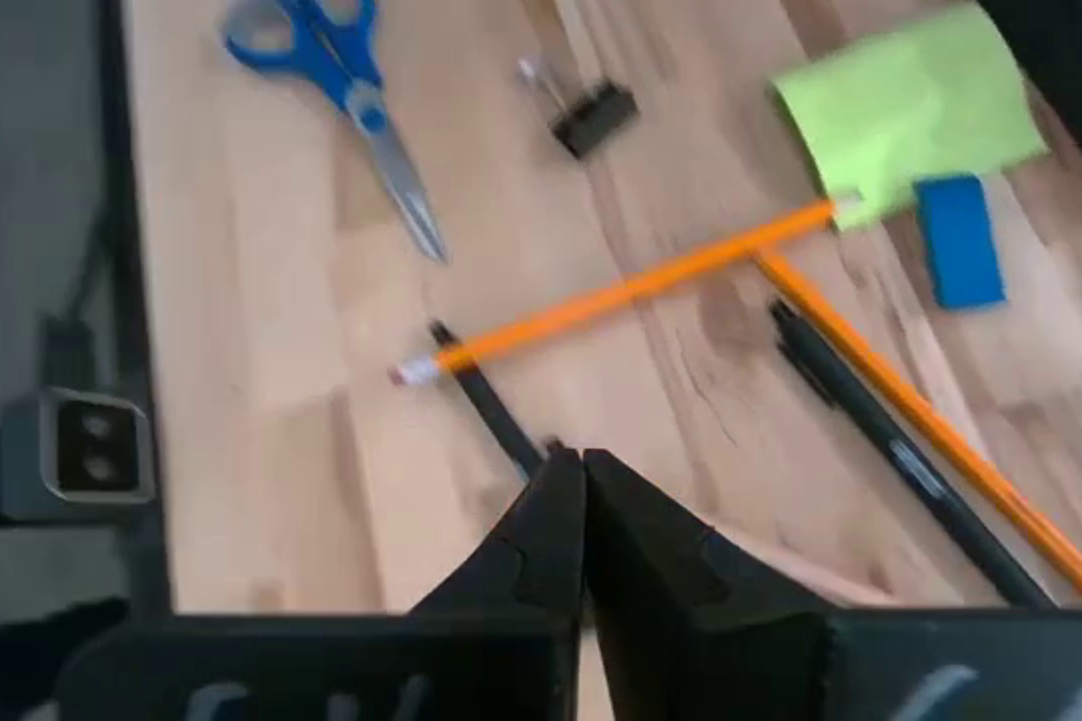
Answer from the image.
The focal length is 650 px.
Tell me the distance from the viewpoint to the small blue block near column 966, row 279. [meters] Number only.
0.221
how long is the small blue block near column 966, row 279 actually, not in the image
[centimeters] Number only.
4.8
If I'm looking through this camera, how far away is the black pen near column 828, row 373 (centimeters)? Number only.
22.4
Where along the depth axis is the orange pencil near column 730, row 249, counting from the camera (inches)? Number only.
9.4
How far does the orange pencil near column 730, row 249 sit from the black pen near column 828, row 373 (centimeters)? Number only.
5.6
